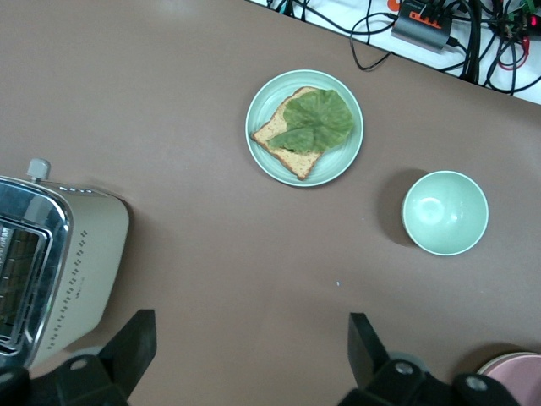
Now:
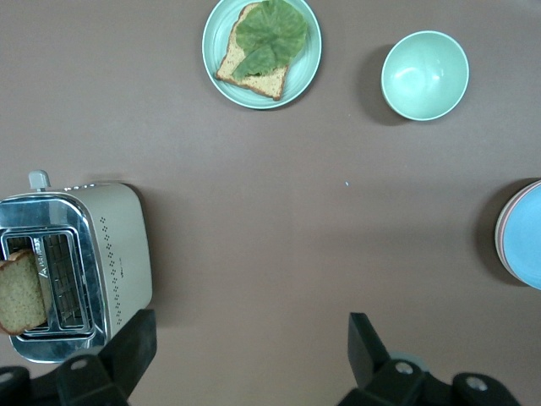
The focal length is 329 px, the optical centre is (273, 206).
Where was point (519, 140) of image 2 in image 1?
[514, 304]
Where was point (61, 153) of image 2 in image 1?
[73, 147]
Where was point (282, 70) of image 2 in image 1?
[316, 155]
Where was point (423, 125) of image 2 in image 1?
[428, 255]
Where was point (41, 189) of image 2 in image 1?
[36, 180]
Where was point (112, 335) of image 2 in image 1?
[34, 360]
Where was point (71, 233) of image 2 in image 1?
[45, 236]
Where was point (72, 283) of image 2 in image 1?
[20, 285]
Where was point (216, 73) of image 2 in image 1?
[254, 133]
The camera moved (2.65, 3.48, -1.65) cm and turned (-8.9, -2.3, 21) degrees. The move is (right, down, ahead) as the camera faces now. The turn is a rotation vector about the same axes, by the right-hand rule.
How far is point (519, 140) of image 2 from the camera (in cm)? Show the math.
Same point in image 1: (514, 304)
Lens distortion: small
Without the rotation = (514, 304) rotated by (8.9, 2.3, -21) degrees = (542, 158)
Disparity in x = 542 - 519 = 23 px
Pixels from centre = 542 - 273 = 269 px
Depth = (focal length * move right - pixels from centre * move ahead) / disparity = (329 * 2.65 - 269 * (-1.65)) / 23 = (871.85 - (-443.85)) / 23 = 1315.7 / 23 = 57.2 cm
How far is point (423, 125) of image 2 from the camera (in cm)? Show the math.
Same point in image 1: (428, 255)
Lens distortion: small
Without the rotation = (428, 255) rotated by (8.9, 2.3, -21) degrees = (443, 143)
Disparity in x = 443 - 423 = 20 px
Pixels from centre = 443 - 273 = 170 px
Depth = (focal length * move right - pixels from centre * move ahead) / disparity = (329 * 2.65 - 170 * (-1.65)) / 20 = (871.85 - (-280.5)) / 20 = 1152.35 / 20 = 57.6 cm
